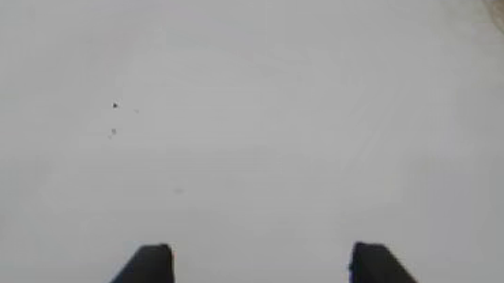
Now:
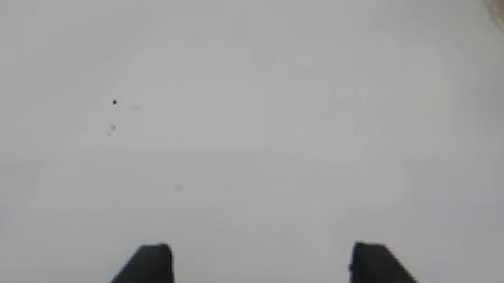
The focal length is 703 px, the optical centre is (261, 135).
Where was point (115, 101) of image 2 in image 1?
[115, 104]
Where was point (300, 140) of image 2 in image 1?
[300, 142]
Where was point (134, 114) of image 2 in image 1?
[133, 117]
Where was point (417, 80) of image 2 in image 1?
[417, 81]
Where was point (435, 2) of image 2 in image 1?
[435, 2]
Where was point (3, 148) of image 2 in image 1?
[2, 152]
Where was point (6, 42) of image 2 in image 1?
[5, 46]
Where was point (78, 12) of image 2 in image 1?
[77, 15]
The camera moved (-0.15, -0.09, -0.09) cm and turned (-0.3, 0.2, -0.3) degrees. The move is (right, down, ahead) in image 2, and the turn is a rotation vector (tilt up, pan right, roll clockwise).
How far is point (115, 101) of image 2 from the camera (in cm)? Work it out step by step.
In image 1: (115, 104)
Lens distortion: small
Without the rotation = (115, 104) rotated by (0.3, -0.2, 0.3) degrees = (113, 100)
Disparity in x = 113 - 115 = -2 px, too small to triangulate
Depth ~ 41.6 cm
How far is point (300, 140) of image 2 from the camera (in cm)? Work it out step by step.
In image 1: (300, 142)
Lens distortion: small
Without the rotation = (300, 142) rotated by (0.3, -0.2, 0.3) degrees = (298, 139)
Disparity in x = 298 - 300 = -2 px, too small to triangulate
Depth ~ 40.1 cm
